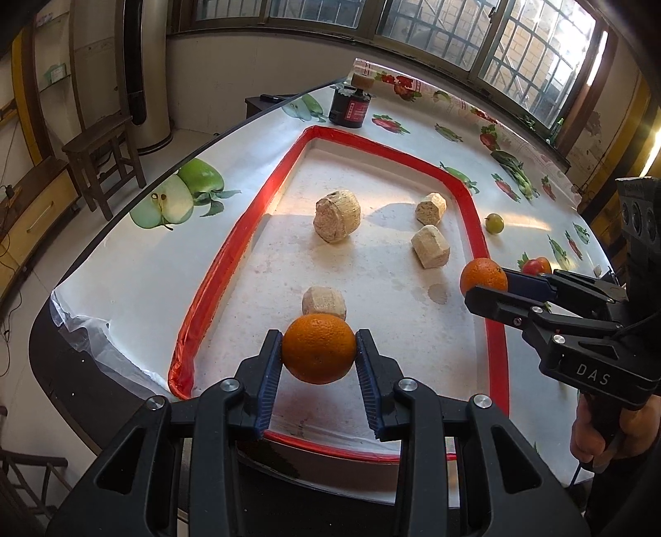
Input: Give the depth of the spot at 231,179 relative to the camera. [meters] Digits only.
Output: 0.222
Input: Give the depth of the spot at 456,284 relative to the camera. [meters] Digits only.
Output: 0.208
Input: Give the depth of the spot at 364,186 relative to the camera. [meters] Digits only.
Output: 0.259
Input: Give the depth of the spot at 247,231 relative to the camera. [meters] Digits only.
Output: 0.169
Input: Give the depth of the spot at 166,200 relative to the camera. [meters] Digits only.
Output: 0.179
Input: Give the depth of the spot at 396,370 relative to the camera. [meters] Digits only.
Output: 0.087
Input: Quick one: depth of the spot at 292,231? [meters] Digits only.
Output: 0.201
